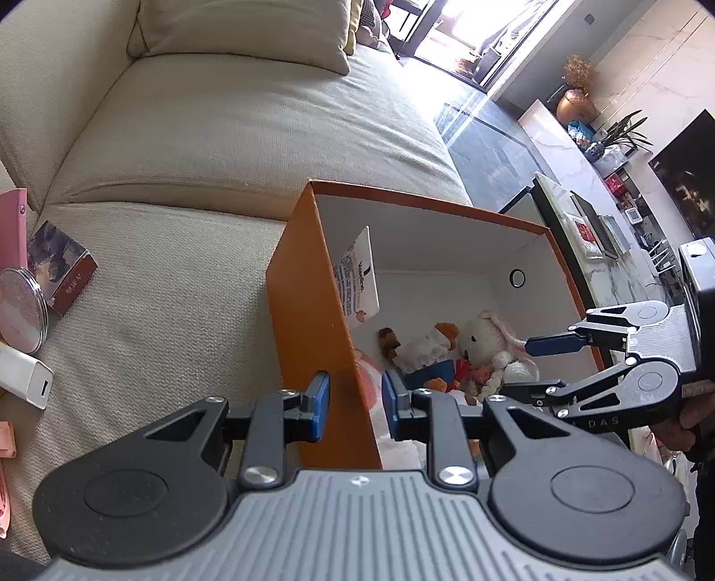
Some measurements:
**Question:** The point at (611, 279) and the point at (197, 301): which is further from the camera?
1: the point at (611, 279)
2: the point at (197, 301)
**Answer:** 1

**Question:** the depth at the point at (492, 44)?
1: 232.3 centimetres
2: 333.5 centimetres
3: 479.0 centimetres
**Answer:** 1

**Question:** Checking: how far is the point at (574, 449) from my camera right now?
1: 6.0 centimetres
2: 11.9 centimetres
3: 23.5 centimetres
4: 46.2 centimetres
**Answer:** 1

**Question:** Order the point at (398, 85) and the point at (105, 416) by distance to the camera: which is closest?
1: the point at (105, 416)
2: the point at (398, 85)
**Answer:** 1

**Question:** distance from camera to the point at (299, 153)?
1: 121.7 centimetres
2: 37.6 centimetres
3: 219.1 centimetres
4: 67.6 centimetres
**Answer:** 2

